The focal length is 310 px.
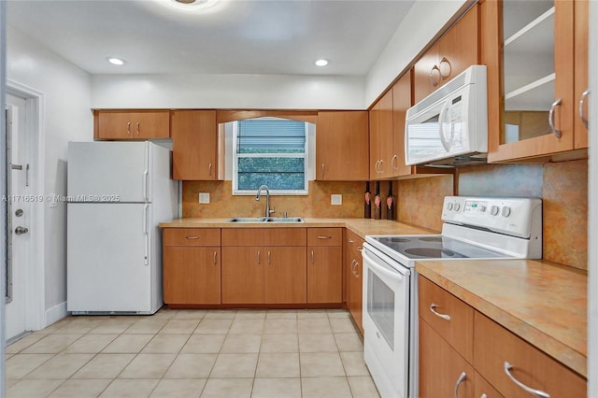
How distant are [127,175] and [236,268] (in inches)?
52.9

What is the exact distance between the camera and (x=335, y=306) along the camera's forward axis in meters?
3.12

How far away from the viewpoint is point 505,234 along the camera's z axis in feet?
4.94

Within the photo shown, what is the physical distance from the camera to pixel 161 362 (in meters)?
2.16

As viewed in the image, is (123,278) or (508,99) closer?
(508,99)

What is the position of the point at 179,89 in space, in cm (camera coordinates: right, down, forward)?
(-128, -118, 334)

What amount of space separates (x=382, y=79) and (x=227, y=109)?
1647mm

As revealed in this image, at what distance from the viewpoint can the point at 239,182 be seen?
3674 mm

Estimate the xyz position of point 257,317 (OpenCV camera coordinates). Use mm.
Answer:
(-391, 1110, 2918)

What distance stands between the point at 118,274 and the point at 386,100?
291 cm

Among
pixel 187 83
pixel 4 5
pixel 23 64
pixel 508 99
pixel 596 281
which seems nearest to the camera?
pixel 596 281

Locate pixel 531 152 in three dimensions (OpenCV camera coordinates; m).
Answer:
(0.84, -0.17, 1.13)

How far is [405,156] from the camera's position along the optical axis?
2.20m

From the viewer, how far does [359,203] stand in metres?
3.63

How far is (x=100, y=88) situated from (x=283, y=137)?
6.64 feet

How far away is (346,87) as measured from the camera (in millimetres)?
3363

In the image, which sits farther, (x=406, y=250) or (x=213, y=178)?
(x=213, y=178)

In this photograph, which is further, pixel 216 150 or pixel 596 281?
pixel 216 150

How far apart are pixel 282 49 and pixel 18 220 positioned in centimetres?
268

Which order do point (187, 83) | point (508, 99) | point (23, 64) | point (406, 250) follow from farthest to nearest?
1. point (187, 83)
2. point (23, 64)
3. point (406, 250)
4. point (508, 99)

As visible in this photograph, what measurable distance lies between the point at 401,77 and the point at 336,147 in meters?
1.11

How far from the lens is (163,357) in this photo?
2221 mm

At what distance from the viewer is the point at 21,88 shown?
250cm
